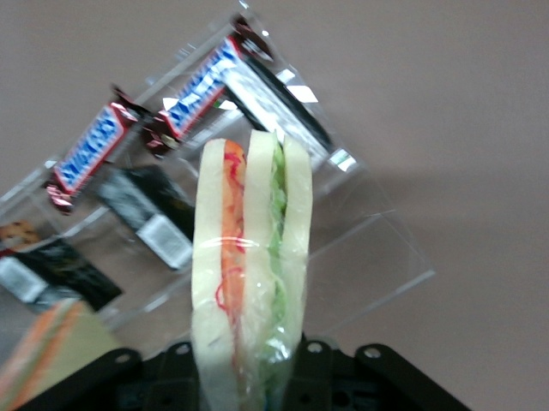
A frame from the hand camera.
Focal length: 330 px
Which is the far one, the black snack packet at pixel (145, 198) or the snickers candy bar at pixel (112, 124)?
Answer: the snickers candy bar
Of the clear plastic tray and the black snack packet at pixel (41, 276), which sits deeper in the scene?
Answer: the clear plastic tray
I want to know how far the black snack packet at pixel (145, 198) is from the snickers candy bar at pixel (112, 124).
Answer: approximately 130 millimeters
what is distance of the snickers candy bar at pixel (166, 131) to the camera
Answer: approximately 299 millimeters
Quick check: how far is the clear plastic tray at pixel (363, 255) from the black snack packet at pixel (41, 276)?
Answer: approximately 278 millimeters
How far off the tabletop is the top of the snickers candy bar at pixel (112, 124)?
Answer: approximately 47 millimeters
